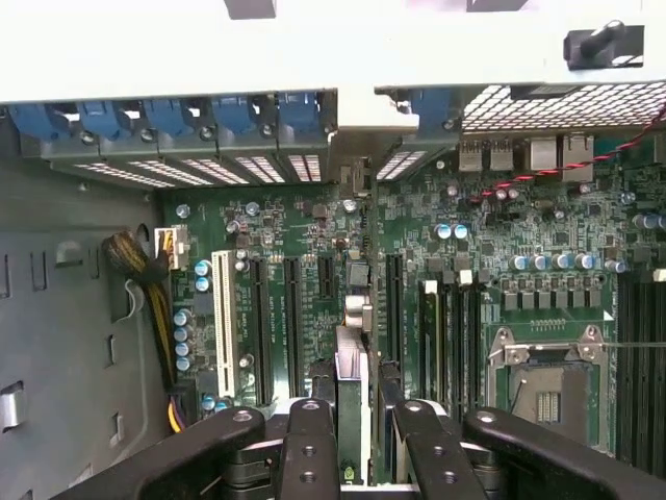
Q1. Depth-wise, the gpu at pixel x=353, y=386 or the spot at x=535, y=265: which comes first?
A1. the gpu at pixel x=353, y=386

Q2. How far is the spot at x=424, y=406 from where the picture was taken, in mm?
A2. approximately 110 mm

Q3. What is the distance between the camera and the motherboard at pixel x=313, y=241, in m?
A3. approximately 0.248 m

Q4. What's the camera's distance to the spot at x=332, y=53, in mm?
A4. approximately 96 mm

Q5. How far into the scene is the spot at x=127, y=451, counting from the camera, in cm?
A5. approximately 20.5 cm

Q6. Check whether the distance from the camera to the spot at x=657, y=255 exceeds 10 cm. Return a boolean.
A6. true

